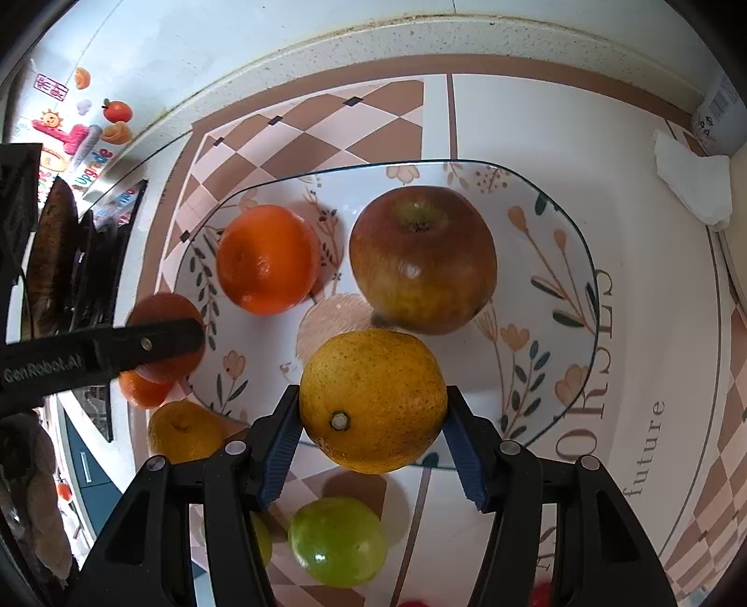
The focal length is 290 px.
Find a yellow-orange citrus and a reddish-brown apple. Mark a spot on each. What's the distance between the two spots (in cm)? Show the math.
Yellow-orange citrus: pixel (372, 399), depth ~ 9.3 cm
Reddish-brown apple: pixel (423, 259), depth ~ 10.0 cm
Difference across the image ~ 5.1 cm
Depth difference = 10.0 - 9.3 = 0.7 cm
Distance = sqrt(difference across the image**2 + depth difference**2) = sqrt(5.1**2 + 0.7**2) = 5.1 cm
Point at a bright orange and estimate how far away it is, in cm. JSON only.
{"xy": [268, 259], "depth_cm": 13.1}
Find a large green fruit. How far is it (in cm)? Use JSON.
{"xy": [336, 541], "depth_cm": 11.2}
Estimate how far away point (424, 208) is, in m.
0.100
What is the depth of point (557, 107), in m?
0.143
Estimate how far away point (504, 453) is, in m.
0.072
